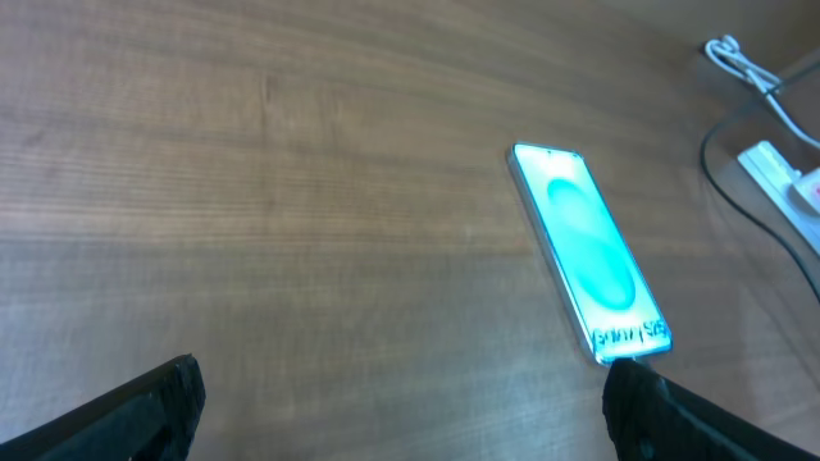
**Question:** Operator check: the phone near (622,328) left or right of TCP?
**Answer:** Right

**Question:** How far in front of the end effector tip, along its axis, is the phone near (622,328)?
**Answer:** 11 cm

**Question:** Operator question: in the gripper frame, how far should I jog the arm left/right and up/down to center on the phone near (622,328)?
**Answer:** 12 cm to the right and 8 cm down

